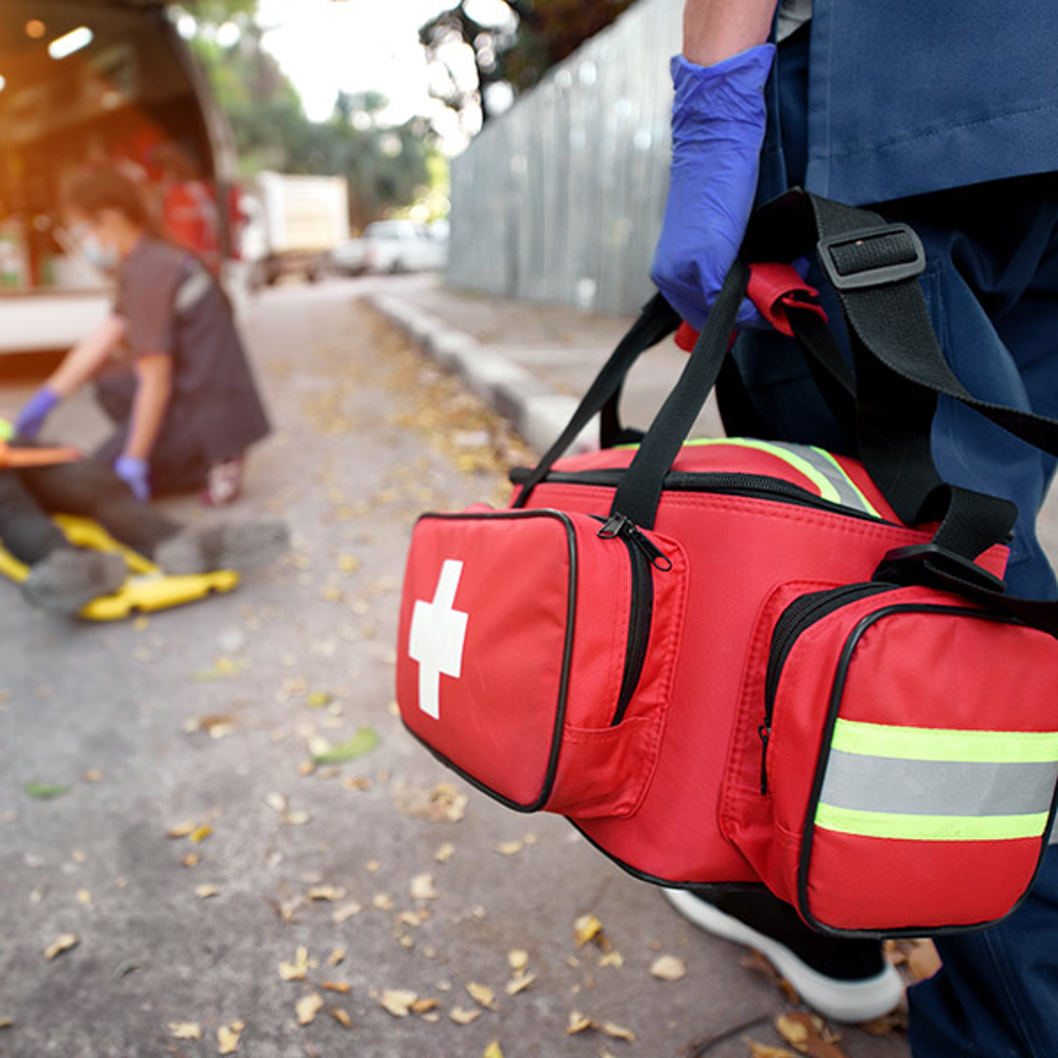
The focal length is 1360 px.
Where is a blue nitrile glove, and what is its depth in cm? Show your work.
Position in the image: (711, 178)
Edges: (690, 323), (729, 59)
Span in pixels = sqrt((729 - 690)^2 + (323 - 59)^2) = 267 px
Actual span ≈ 21.2 cm
Distance from the camera = focal length * actual span / span in pixels = 1360 * 21.2 / 267 = 108.0 cm
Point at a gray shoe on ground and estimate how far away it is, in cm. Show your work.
Position in the image: (223, 547)
Edges: (154, 558), (290, 538)
Span in pixels = sqrt((290 - 154)^2 + (558 - 538)^2) = 137 px
Actual span ≈ 22.1 cm
Distance from the camera = focal length * actual span / span in pixels = 1360 * 22.1 / 137 = 219.4 cm
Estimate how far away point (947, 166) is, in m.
1.00
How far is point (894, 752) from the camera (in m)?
0.93
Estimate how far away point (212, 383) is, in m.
2.69
